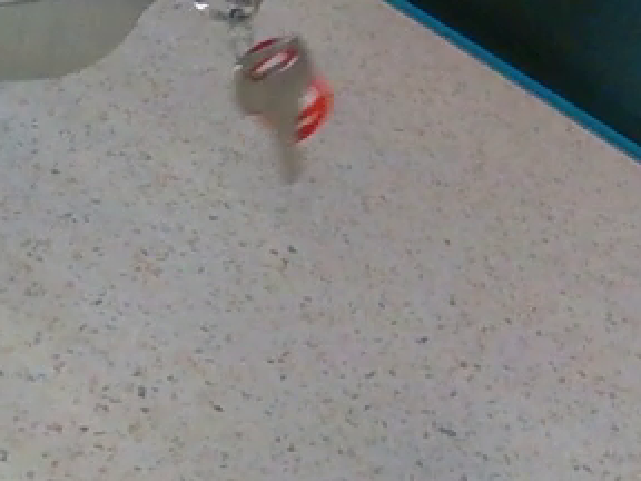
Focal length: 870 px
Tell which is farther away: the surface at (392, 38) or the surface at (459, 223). surface at (392, 38)
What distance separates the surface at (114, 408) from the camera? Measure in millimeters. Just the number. 314
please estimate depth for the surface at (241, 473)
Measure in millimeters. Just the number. 309
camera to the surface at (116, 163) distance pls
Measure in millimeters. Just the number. 406
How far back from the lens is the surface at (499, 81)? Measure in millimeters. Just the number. 574
